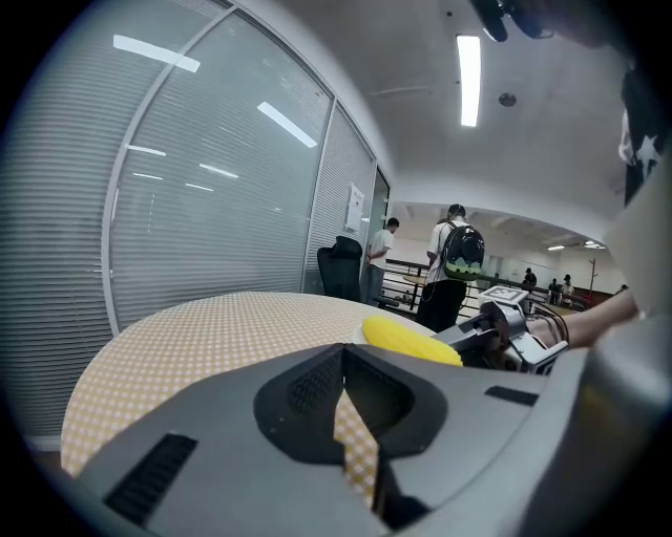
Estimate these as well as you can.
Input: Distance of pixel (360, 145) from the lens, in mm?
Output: Looks like 1532 mm.
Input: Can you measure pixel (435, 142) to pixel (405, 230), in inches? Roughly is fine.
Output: It's about 74 in.
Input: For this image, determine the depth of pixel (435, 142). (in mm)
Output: Its depth is about 2246 mm.
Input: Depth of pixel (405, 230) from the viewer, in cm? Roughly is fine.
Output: 319 cm or so.
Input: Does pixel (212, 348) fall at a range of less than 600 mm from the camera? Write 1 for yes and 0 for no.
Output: 1
